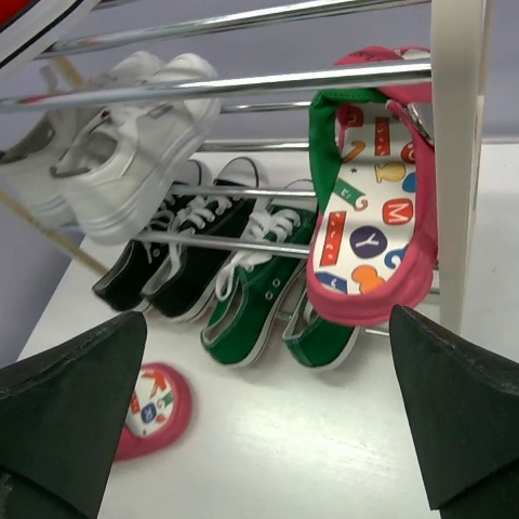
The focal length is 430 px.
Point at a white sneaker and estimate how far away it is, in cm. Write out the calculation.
Pixel: (114, 175)
Endpoints: (91, 121), (172, 181)
Span in the image = √((172 - 91)² + (181 - 121)²) = 101 px
Real span ≈ 9.2 cm
Distance = focal length × real span / span in the image = 430 × 9.2 / 101 = 39.2 cm
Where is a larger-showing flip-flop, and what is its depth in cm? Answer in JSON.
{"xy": [373, 251], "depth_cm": 27.5}
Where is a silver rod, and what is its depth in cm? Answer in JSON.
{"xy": [119, 38], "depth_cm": 35.1}
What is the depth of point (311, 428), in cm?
45.8
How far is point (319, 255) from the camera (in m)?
0.288
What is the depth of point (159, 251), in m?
0.564
